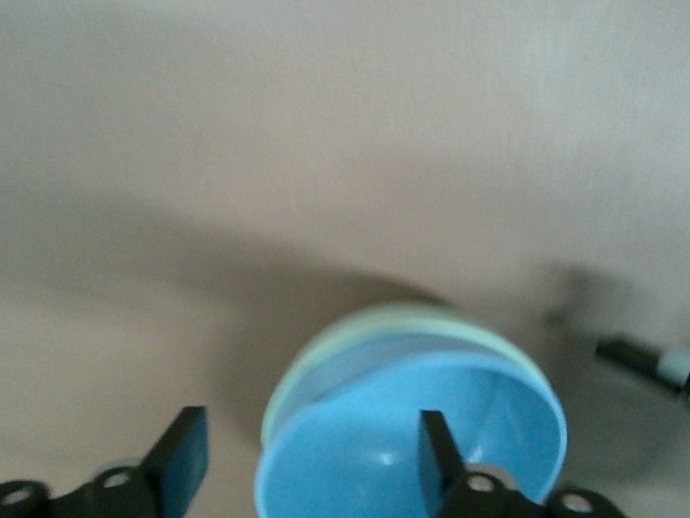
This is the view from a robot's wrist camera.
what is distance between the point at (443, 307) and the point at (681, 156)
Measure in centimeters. 12.9 cm
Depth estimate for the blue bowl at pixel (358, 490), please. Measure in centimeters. 25.2 cm
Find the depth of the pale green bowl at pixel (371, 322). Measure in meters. 0.226 m
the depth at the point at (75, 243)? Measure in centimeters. 23.9 cm
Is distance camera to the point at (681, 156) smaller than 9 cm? no
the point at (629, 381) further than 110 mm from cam yes
